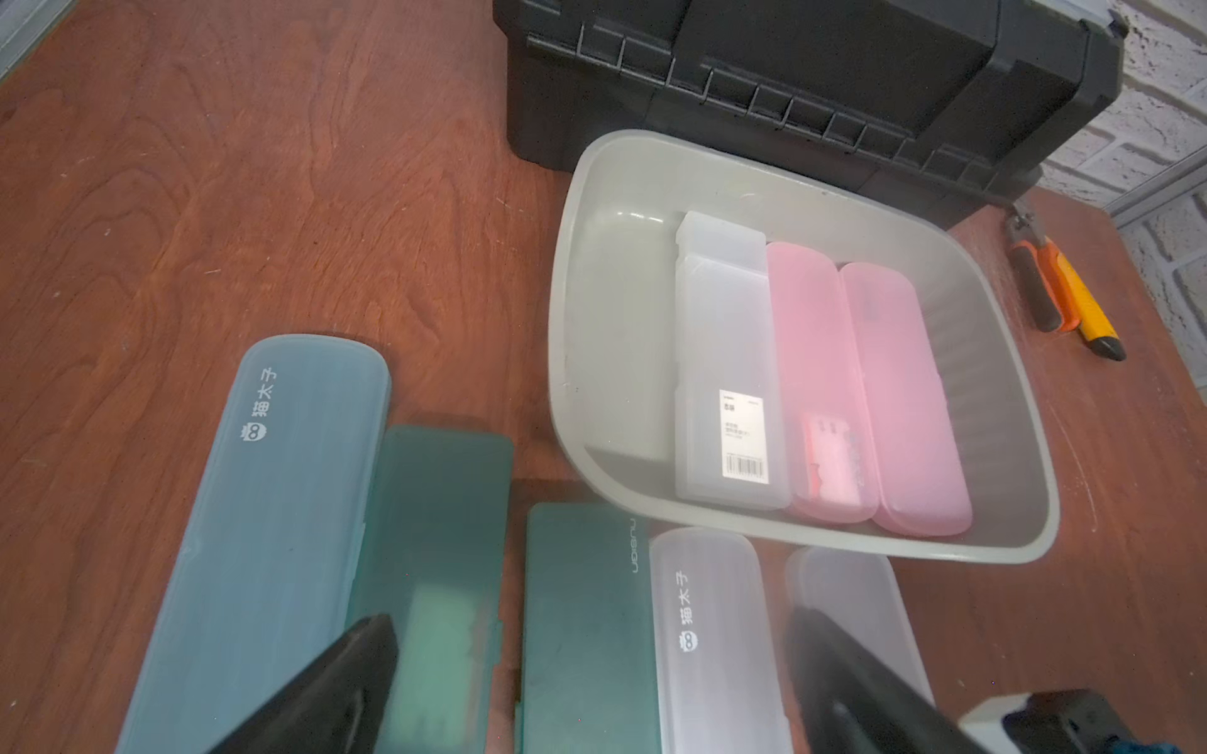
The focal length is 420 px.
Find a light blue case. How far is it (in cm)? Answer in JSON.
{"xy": [253, 608], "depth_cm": 19.3}
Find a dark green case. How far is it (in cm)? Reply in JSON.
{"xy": [588, 695], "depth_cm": 20.5}
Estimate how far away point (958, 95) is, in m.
0.27
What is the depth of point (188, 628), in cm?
18.5
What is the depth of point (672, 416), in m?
0.30
